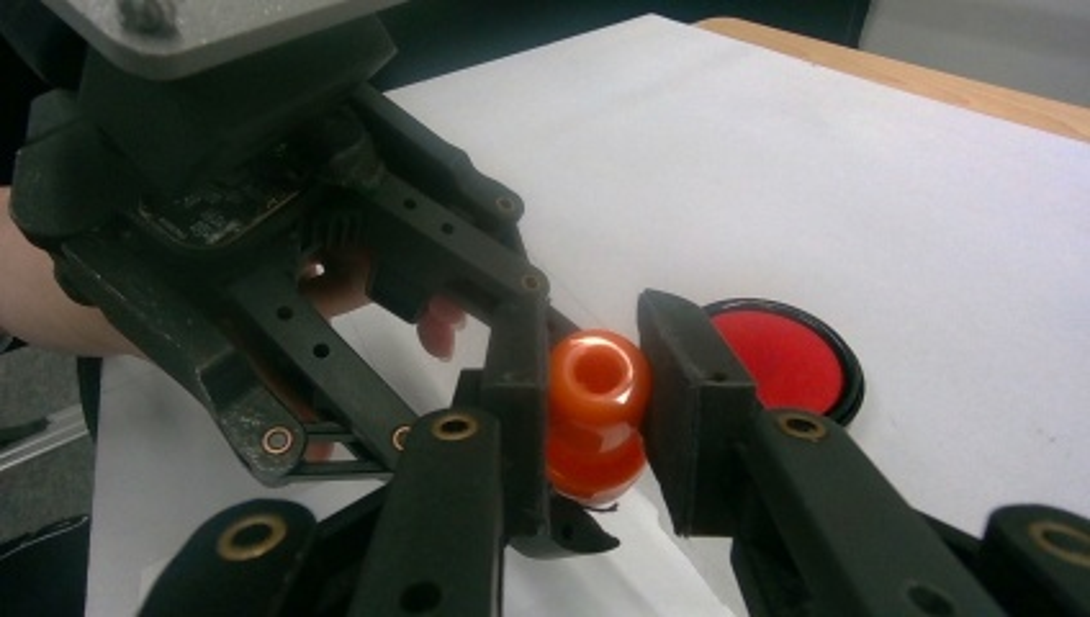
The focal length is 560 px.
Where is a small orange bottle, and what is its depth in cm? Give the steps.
Location: (600, 371)
Edge pixels: (593, 505), (601, 330)
Size in pixels = sqrt((601 - 593)**2 + (505 - 330)**2) = 175 px
True size ~ 3.1 cm
Depth = focal length * true size / size in pixels = 560 * 3.1 / 175 = 9.9 cm
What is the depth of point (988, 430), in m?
0.19
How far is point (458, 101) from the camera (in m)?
0.43
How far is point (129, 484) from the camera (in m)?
0.20
